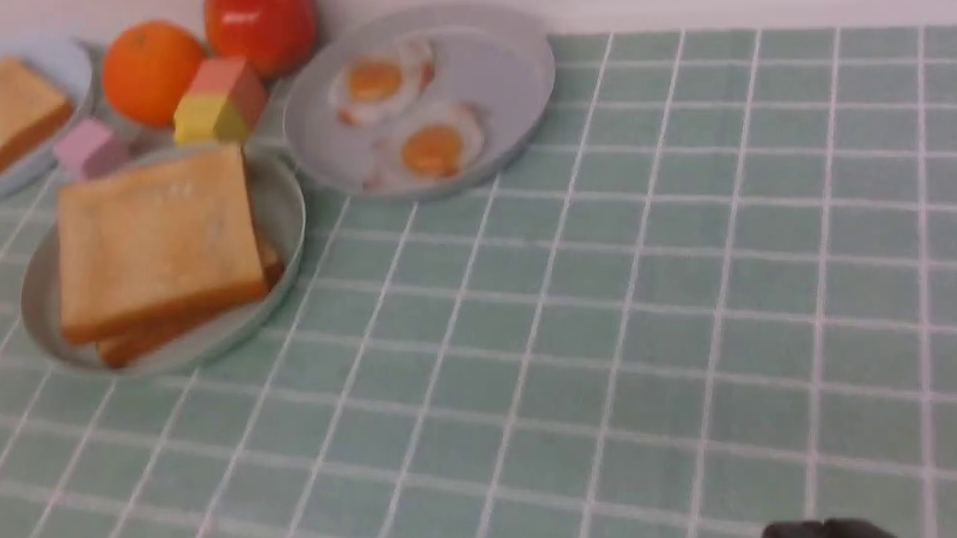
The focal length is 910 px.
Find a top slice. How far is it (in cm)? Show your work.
Location: (160, 261)
Edge pixels: (61, 267), (250, 221)
Apparent size = sqrt((250 - 61)^2 + (267 - 221)^2) = 195 px
Physical size ≈ 11.6 cm
Depth = focal length * physical size / apparent size = 910 * 11.6 / 195 = 54.1 cm
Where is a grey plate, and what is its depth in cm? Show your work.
Location: (494, 58)
Edge pixels: (293, 155), (552, 52)
Apparent size = sqrt((552 - 293)^2 + (155 - 52)^2) = 279 px
Physical size ≈ 18.6 cm
Depth = focal length * physical size / apparent size = 910 * 18.6 / 279 = 60.7 cm
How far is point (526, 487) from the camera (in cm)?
44.1
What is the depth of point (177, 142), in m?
0.621
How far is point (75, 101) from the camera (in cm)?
70.2
